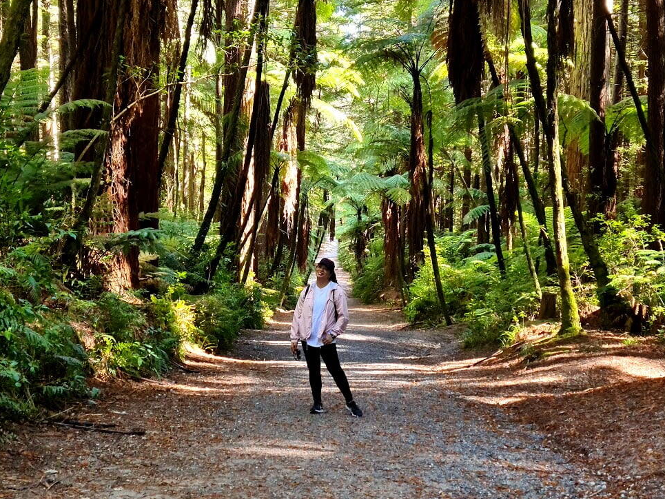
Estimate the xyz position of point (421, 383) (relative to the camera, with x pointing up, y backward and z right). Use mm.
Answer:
(-1688, -9295, 1118)

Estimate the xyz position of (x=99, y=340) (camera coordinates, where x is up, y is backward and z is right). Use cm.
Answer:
(-91, -728, -231)

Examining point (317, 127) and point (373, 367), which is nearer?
point (373, 367)

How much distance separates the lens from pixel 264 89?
1397 cm

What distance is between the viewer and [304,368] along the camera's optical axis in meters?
10.7

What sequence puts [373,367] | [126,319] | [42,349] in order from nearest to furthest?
[42,349], [126,319], [373,367]

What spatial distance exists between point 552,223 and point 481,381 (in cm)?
366

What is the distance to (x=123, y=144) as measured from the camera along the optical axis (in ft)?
31.2

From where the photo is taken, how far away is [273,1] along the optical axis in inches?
925

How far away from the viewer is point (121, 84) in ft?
29.7

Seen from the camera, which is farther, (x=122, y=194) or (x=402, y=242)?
(x=402, y=242)

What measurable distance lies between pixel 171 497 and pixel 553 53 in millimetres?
7336

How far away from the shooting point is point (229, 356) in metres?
11.7

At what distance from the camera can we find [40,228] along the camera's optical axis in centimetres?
847

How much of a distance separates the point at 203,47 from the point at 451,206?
2121cm

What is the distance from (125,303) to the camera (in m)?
8.80

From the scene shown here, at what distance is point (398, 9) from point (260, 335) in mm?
7276

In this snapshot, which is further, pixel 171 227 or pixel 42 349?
pixel 171 227

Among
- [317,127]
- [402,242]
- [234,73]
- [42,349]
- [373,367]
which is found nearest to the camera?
[42,349]

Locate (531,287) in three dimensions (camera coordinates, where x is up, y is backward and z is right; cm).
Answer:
(-67, -1324, 356)

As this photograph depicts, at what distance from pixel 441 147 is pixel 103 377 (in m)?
16.7

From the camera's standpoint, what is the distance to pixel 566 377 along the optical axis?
8.26m

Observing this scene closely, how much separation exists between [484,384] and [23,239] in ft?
18.3
